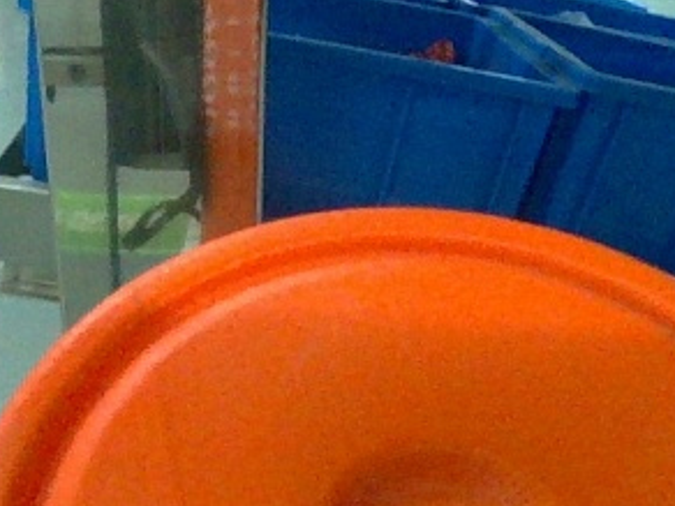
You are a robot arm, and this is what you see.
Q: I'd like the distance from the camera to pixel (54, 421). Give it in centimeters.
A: 7.7 cm
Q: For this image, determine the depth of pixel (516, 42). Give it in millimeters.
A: 1016 mm
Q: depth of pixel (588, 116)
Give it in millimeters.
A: 859 mm
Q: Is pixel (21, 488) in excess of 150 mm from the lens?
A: no
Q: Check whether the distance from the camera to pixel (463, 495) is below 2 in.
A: no
